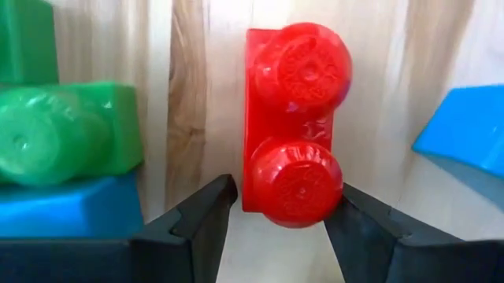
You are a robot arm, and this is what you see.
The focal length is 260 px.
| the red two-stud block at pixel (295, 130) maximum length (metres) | 0.058 |
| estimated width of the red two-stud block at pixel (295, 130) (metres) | 0.028 |
